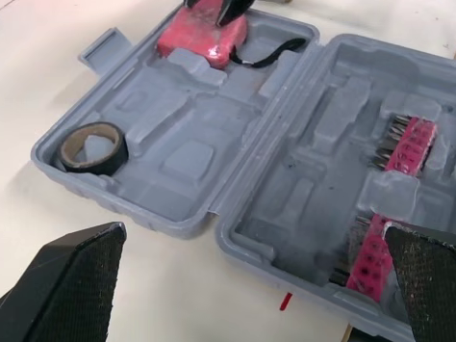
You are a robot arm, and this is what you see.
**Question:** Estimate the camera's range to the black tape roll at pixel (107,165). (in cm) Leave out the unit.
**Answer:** 23.1

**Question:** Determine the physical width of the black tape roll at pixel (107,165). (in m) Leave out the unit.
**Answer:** 0.043

